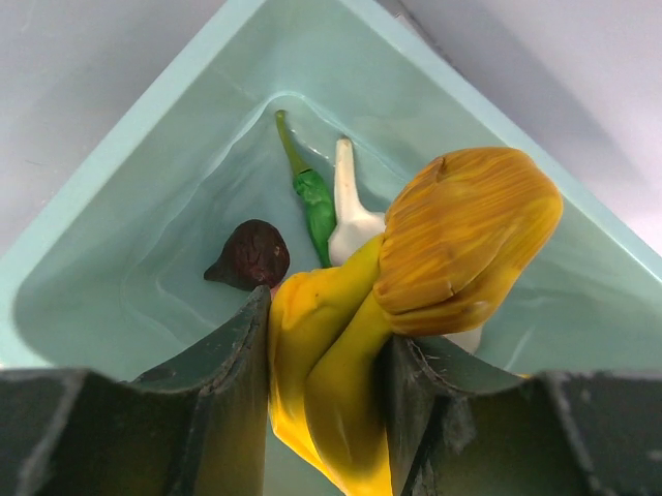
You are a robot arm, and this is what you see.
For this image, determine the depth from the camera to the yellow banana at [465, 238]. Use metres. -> about 0.086 m
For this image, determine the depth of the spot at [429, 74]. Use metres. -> about 0.186 m
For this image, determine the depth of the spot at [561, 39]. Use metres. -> about 0.267 m
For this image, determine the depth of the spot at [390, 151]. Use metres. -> about 0.270 m
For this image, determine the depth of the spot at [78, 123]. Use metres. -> about 0.238 m
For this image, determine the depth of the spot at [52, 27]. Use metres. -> about 0.174 m
